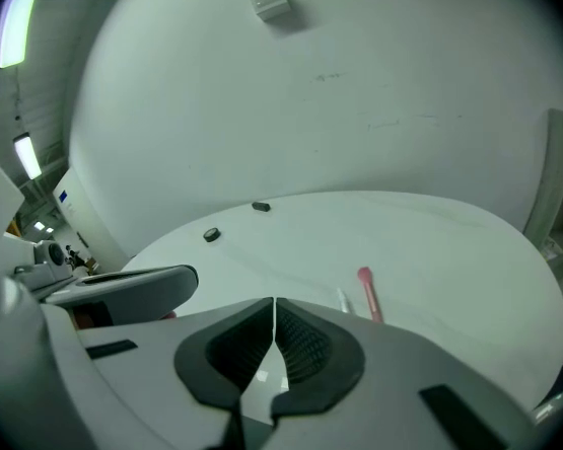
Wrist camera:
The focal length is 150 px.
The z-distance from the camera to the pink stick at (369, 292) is 17 cm.
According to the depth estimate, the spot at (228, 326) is 7 cm from the camera.
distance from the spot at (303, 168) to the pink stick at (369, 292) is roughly 39 cm
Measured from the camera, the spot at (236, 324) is 7 cm away.
